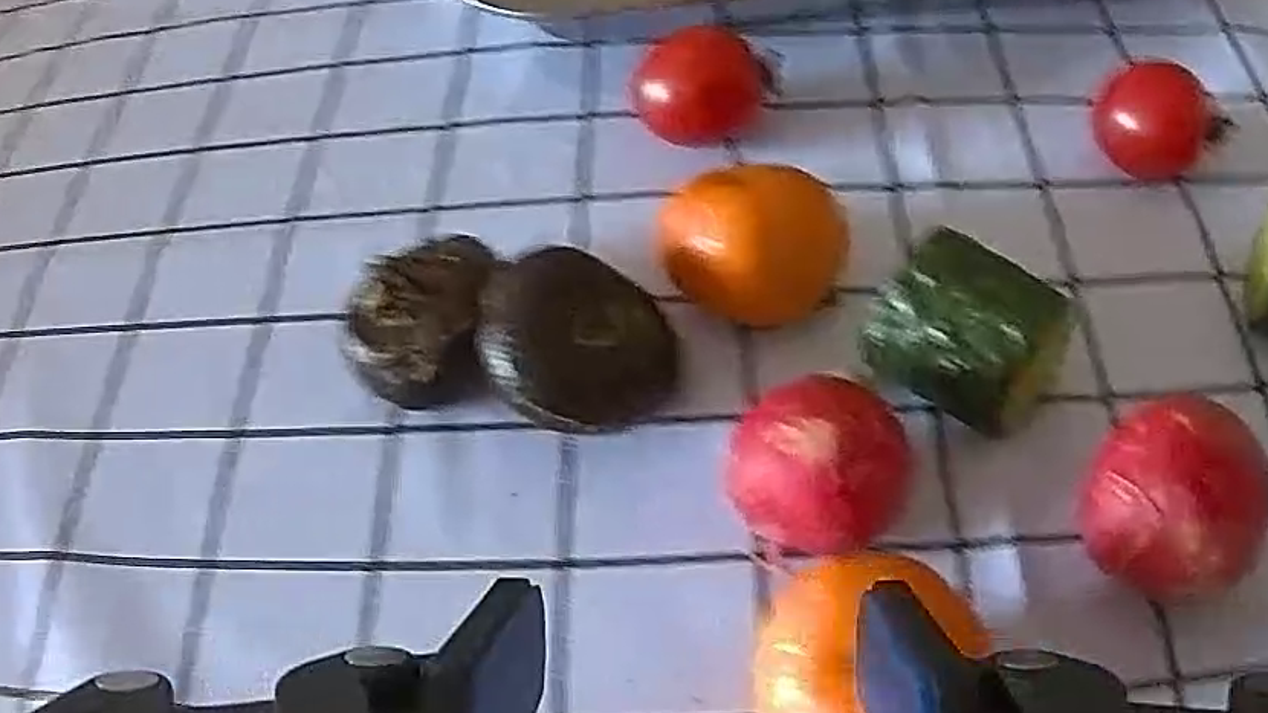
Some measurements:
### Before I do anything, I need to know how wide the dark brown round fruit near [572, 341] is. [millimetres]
45 mm

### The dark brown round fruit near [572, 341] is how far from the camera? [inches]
9.4 in

